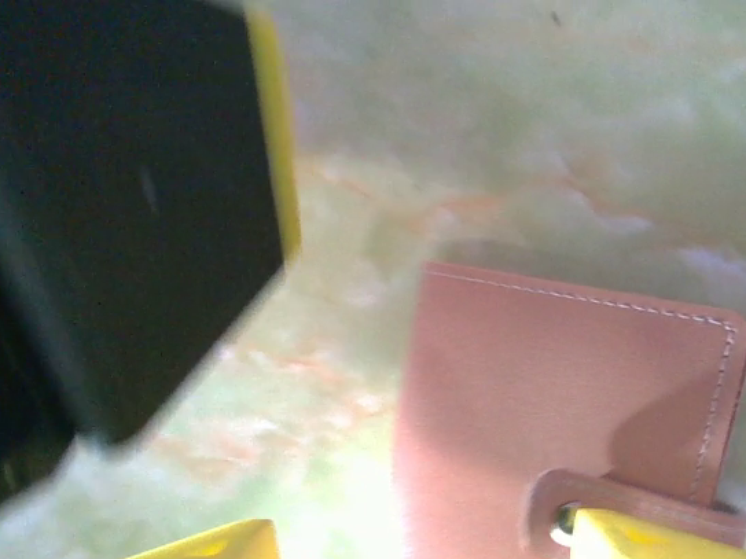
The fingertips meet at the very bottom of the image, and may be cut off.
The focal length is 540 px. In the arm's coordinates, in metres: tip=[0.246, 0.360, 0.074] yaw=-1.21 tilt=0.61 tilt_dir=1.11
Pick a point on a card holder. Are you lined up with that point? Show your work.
Card holder: pixel (552, 394)
Going straight down, the gripper lands at: (501, 474)
Gap right in the picture ≈ 0.013 m
Gap up in the picture ≈ 0.021 m
Picture right, in the arm's axes = (cos(yaw), sin(yaw)) = (cos(-1.21), sin(-1.21)) = (0.353, -0.936)
Picture up, in the arm's axes = (-sin(yaw), cos(yaw)) = (0.936, 0.353)
Move = gap right × picture right + gap up × picture up = 0.013 × (0.353, -0.936) + 0.021 × (0.936, 0.353) = (0.024, -0.005) m
Target = tip + move = (0.246, 0.360) + (0.024, -0.005) = (0.270, 0.355) m
Length of the move = √(0.024² + (-0.005)²) = 0.025 m
Lined up (within 0.02 m)? 0.025 ≥ 0.02, so no
